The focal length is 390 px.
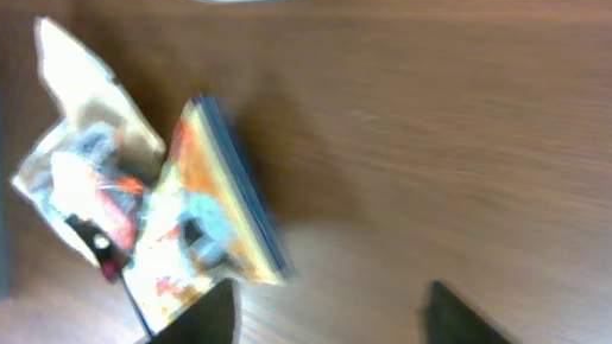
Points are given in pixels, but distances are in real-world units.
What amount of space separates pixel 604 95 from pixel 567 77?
0.02 meters

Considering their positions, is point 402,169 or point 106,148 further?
point 106,148

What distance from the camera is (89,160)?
0.32m

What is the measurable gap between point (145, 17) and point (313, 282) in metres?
0.27

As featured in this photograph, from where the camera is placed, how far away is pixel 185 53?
0.32m

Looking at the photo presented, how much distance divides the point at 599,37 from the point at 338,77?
0.14 metres

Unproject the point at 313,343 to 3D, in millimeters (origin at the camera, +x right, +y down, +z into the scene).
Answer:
(6, 132, 300)

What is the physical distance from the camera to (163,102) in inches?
13.62

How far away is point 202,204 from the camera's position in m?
0.26

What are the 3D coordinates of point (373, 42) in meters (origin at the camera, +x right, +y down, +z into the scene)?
(0.043, -0.082, 0.238)

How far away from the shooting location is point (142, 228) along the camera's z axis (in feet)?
1.09

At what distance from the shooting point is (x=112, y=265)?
0.37 metres

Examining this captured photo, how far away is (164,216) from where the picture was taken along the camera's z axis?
28.7cm

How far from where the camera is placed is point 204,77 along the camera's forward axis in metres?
0.32

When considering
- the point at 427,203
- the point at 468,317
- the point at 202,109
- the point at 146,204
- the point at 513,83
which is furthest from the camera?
the point at 146,204

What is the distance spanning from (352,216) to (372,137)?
0.188ft

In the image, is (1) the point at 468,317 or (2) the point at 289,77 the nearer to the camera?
(1) the point at 468,317

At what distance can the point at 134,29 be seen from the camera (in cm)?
35.1

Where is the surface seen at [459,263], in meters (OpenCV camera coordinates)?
(0.094, 0.056, 0.232)

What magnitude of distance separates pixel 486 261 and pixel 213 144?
186 mm

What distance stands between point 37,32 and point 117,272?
0.28 metres

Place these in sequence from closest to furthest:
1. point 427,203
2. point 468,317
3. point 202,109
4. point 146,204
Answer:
point 468,317 → point 427,203 → point 202,109 → point 146,204

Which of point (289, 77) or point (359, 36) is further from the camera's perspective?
point (289, 77)
